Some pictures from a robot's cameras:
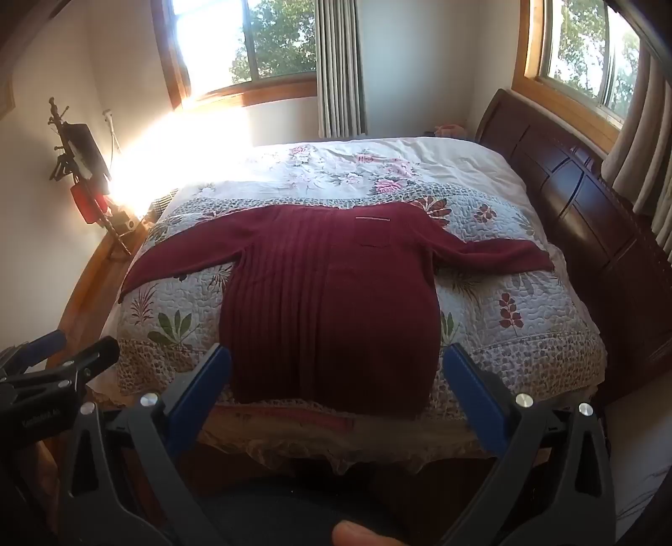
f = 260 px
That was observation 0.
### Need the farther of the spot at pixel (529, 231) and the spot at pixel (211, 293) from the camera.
spot at pixel (529, 231)

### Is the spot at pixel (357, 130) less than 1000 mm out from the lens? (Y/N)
N

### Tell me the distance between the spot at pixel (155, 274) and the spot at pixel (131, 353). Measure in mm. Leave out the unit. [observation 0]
221

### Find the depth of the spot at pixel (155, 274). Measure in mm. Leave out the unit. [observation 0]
543

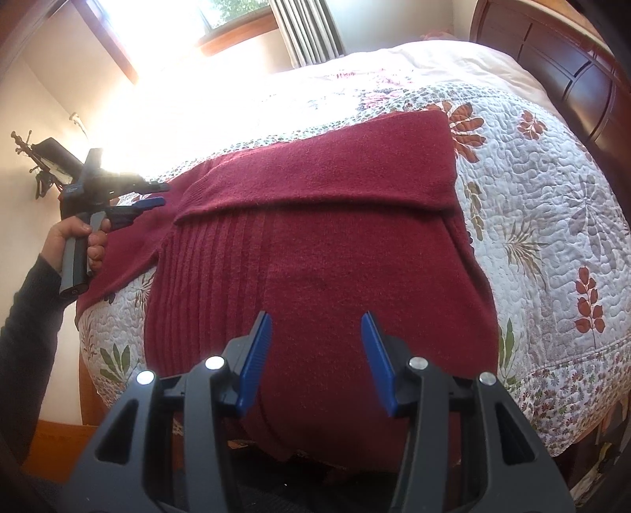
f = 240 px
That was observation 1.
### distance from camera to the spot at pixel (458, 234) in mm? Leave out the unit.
226

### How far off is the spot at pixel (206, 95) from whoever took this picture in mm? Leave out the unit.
1546

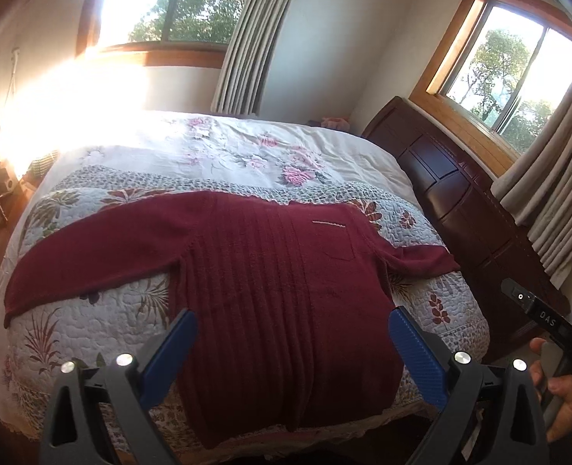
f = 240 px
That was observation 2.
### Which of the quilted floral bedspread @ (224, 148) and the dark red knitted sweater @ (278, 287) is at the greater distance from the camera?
quilted floral bedspread

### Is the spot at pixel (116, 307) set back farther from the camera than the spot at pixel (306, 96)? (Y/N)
N

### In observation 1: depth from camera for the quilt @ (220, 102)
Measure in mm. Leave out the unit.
1044

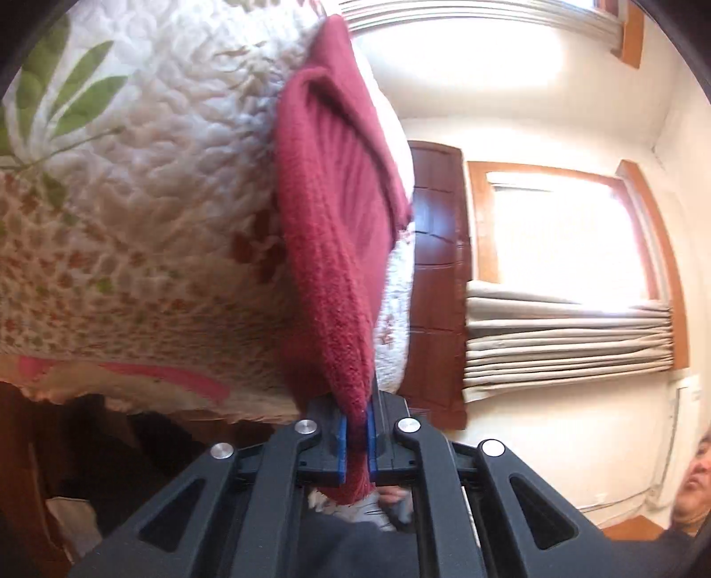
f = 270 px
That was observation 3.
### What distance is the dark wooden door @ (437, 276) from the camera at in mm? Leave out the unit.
1406

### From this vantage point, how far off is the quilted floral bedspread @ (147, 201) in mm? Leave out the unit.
130

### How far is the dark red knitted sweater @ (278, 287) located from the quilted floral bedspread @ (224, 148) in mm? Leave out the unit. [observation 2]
876

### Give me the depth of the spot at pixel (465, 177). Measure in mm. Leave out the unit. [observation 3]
1625

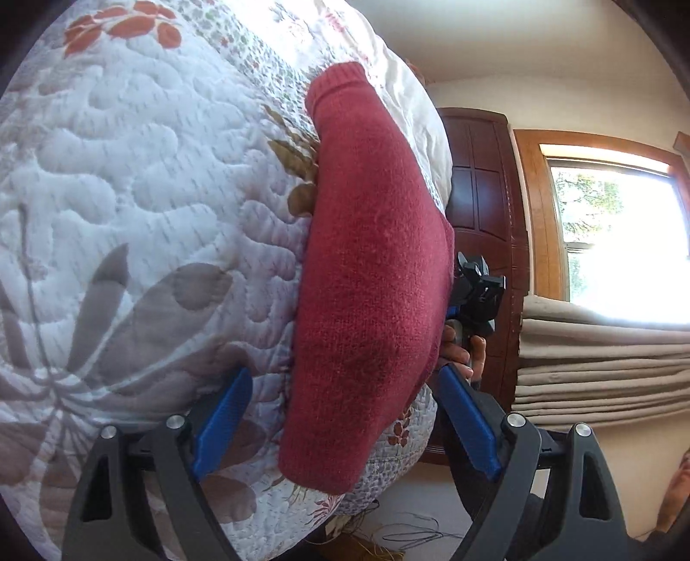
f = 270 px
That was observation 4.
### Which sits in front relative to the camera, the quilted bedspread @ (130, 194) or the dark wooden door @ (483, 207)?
quilted bedspread

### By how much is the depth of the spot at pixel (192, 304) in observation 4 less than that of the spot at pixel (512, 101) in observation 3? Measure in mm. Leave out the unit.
1394

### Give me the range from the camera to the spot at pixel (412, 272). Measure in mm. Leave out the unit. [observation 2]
589

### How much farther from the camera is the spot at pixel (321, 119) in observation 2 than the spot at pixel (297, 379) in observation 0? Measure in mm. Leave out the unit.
1592

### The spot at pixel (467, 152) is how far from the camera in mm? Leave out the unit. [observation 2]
1003

